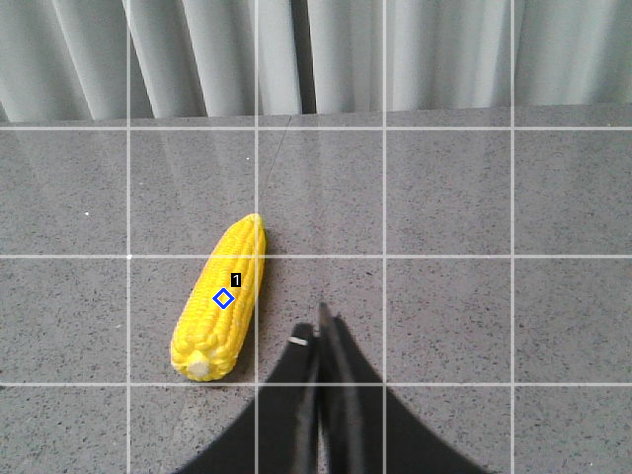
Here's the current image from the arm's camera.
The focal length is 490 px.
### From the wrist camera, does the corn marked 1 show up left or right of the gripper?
left

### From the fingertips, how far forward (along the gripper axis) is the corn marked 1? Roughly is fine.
around 8 in

